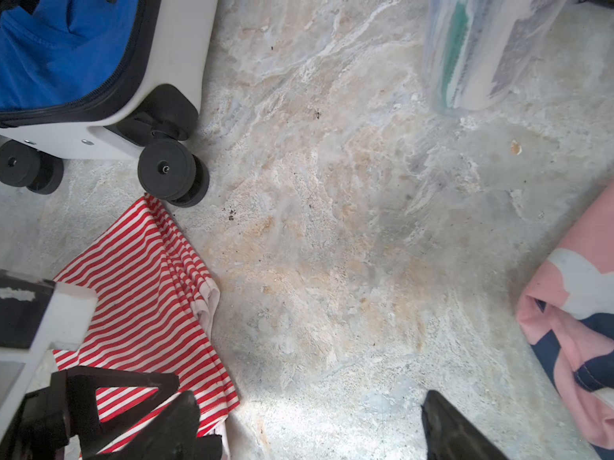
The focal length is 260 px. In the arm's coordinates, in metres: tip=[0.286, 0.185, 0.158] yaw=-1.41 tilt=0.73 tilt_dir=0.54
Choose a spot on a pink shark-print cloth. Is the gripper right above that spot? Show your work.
Pink shark-print cloth: at (607, 299)
Where the gripper would land: (353, 349)
Gap right in the image ~ 0.166 m
Gap up in the image ~ 0.037 m
Image right, in the arm's axes = (cos(yaw), sin(yaw)) = (cos(-1.41), sin(-1.41)) = (0.160, -0.987)
Image up, in the arm's axes = (-sin(yaw), cos(yaw)) = (0.987, 0.160)
Move = gap right * image right + gap up * image up = 0.166 * (0.160, -0.987) + 0.037 * (0.987, 0.160) = (0.063, -0.158) m
Target = tip + move = (0.286, 0.185) + (0.063, -0.158) = (0.349, 0.027) m
Length of the move = sqrt(0.063**2 + (-0.158)**2) = 0.170 m
Lined up (within 0.02 m)? 0.170 >= 0.02, so no
